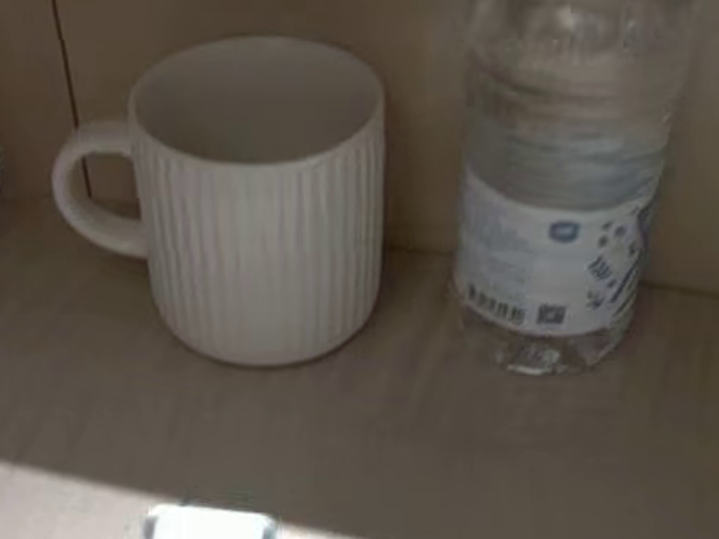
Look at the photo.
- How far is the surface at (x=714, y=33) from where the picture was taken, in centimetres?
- 36.0 cm
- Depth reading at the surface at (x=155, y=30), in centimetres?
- 40.9 cm
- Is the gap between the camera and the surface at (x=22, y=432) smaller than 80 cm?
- yes
